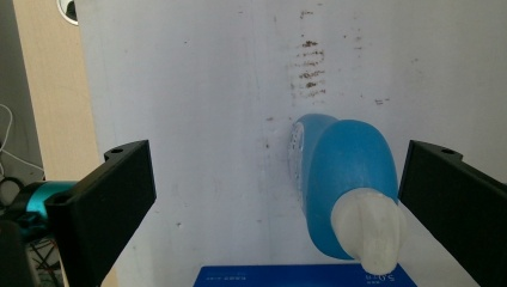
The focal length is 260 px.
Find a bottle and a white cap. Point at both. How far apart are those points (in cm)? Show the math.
Bottle: pixel (342, 170), depth ≈ 13.8 cm
White cap: pixel (368, 221), depth ≈ 11.3 cm
Difference in the image plane ≈ 2.0 cm
Depth difference = 13.8 − 11.3 = 2.5 cm
Distance = √(difference in the image plane² + depth difference²) = √(2.0² + 2.5²) = 3.2 cm
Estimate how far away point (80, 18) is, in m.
0.30
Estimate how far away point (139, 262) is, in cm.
33.6
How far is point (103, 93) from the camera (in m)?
0.31
